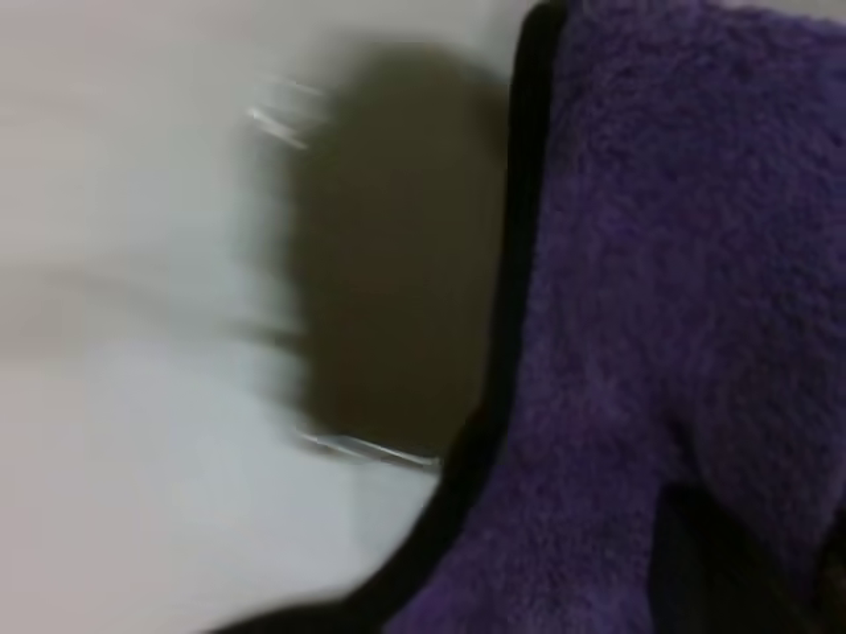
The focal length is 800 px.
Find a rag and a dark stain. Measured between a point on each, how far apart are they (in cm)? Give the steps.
Rag: pixel (662, 329), depth ≈ 12.7 cm
Dark stain: pixel (391, 251), depth ≈ 15.1 cm
Offset in the image plane ≈ 4.6 cm
Depth offset = 15.1 - 12.7 = 2.4 cm
Total distance = sqrt(offset in the image plane^2 + depth offset^2) = sqrt(4.6^2 + 2.4^2) = 5.2 cm
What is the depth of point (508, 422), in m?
0.145
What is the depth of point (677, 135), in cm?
12.2
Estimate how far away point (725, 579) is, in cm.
9.6
